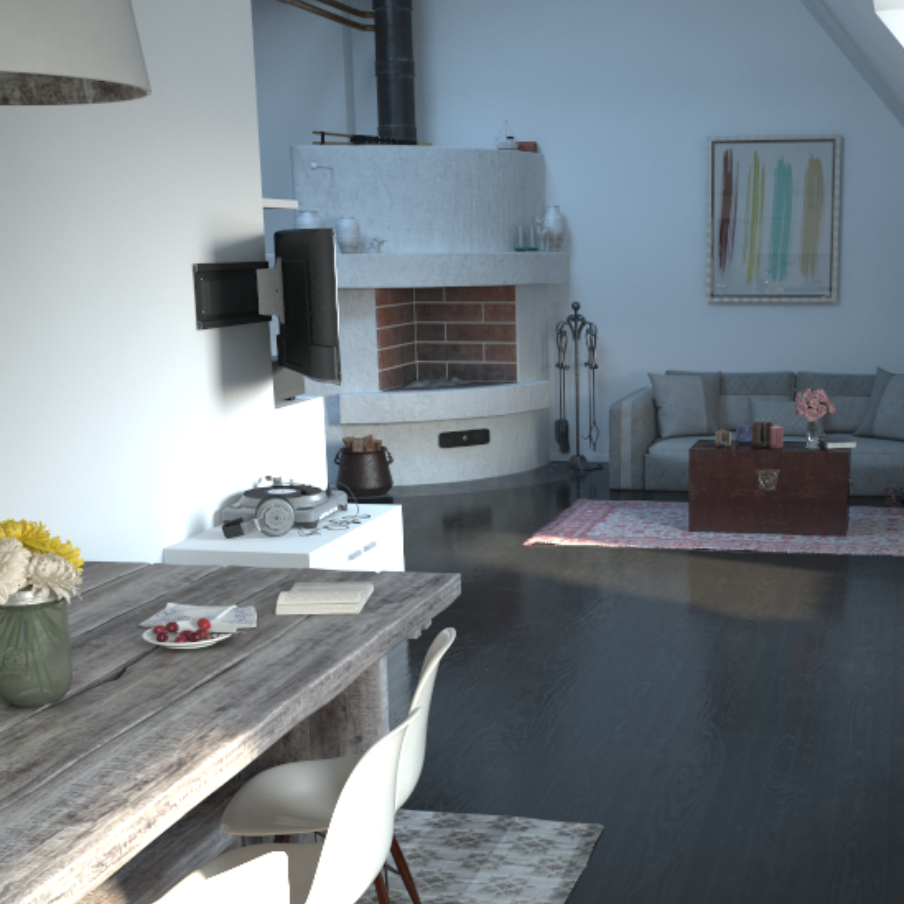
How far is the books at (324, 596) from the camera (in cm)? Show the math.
Edges: (277, 597), (370, 596)
Actual size ≈ 23.4 cm
Apparent size = √((370 - 277)² + (597 - 596)²) = 93 px
Focal length ≈ 1460 px
Depth = focal length × actual size / apparent size = 1460 × 23.4 / 93 = 367.4 cm
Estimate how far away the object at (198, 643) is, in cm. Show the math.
Edges: (142, 632), (230, 638)
Actual size ≈ 19.9 cm
Apparent size = √((230 - 142)² + (638 - 632)²) = 88 px
Depth = focal length × actual size / apparent size = 1460 × 19.9 / 88 = 330.2 cm
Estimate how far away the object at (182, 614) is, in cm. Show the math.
Edges: (150, 616), (235, 608)
Actual size ≈ 20.8 cm
Apparent size = √((235 - 150)² + (616 - 608)²) = 85 px
Depth = focal length × actual size / apparent size = 1460 × 20.8 / 85 = 357.3 cm
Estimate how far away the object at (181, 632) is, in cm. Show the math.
Edges: (152, 634), (211, 628)
Actual size ≈ 13.4 cm
Apparent size = √((211 - 152)² + (634 - 628)²) = 59 px
Depth = focal length × actual size / apparent size = 1460 × 13.4 / 59 = 331.6 cm
